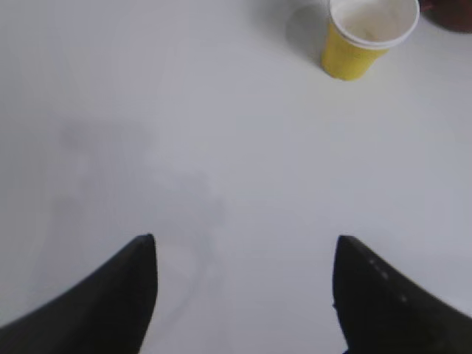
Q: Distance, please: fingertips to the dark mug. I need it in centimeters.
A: 36.8
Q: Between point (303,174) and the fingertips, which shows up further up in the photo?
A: point (303,174)
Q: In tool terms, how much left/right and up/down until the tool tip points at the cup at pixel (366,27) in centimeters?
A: 11.0 to the right, 7.3 up
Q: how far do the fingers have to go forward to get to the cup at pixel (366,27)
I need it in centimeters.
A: 24.5
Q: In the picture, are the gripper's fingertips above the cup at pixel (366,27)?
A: no
